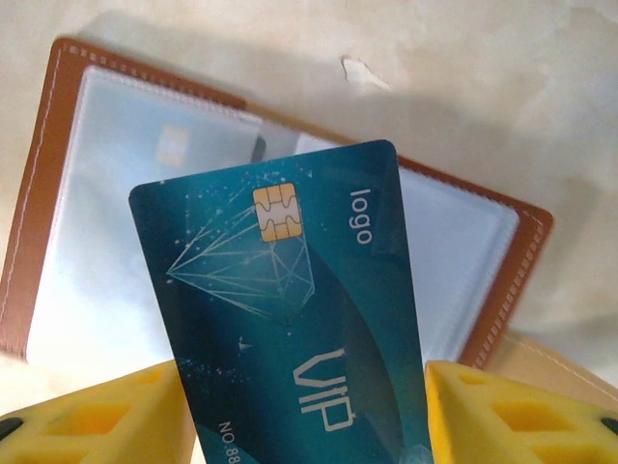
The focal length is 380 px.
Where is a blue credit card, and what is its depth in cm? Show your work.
Location: (290, 319)
Endpoints: (169, 339), (413, 298)
Size in pixels = sqrt((413 - 169)**2 + (339 - 298)**2) = 247 px
True size ~ 5.3 cm
Distance from the camera = focal length * true size / size in pixels = 380 * 5.3 / 247 = 8.2 cm
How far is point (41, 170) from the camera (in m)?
0.118
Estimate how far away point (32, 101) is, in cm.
11.7
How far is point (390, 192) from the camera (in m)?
0.078
